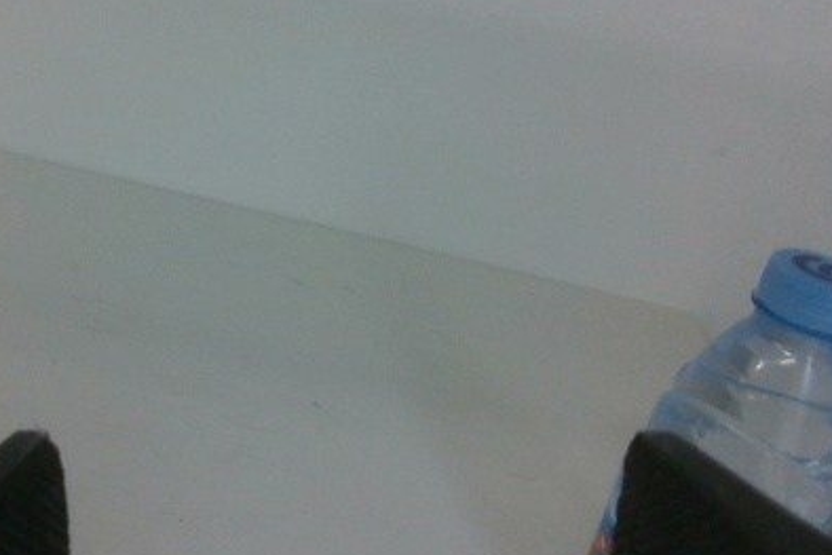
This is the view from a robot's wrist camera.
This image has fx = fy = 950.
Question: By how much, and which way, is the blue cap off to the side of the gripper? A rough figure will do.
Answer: Right 0.13 metres.

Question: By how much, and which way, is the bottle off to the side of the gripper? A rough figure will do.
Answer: Right 0.12 metres.

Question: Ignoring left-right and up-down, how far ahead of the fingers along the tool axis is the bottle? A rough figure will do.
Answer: About 0.14 metres.

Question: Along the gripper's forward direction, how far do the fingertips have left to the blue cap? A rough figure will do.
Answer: About 0.14 metres.

